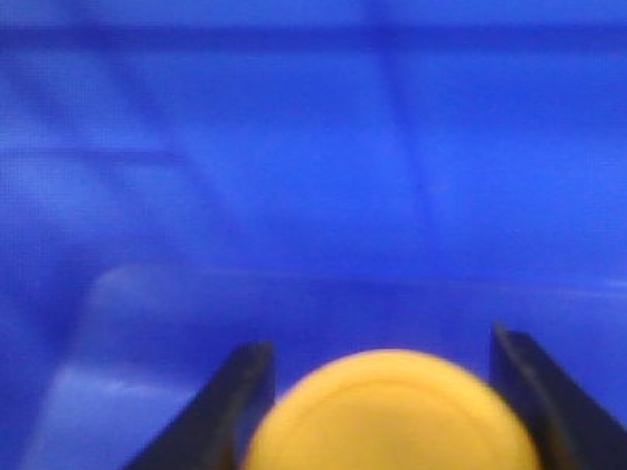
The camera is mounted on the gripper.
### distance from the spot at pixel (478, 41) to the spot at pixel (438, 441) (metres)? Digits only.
0.088

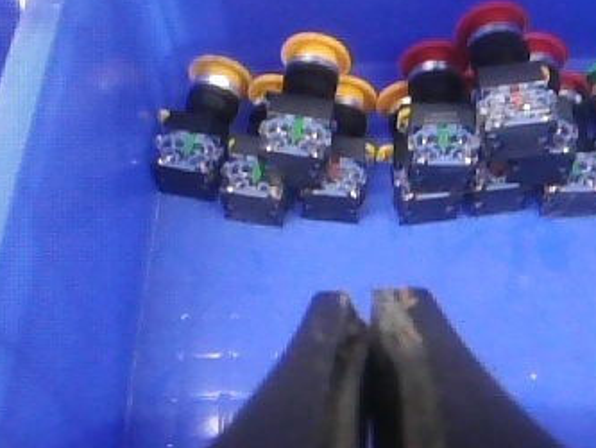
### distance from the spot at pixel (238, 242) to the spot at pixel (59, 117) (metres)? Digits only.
0.147

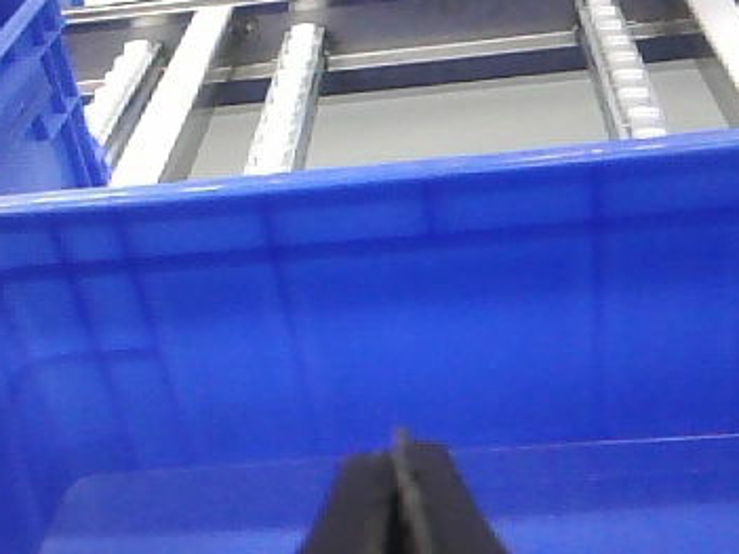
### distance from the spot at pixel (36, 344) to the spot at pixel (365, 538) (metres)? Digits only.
0.419

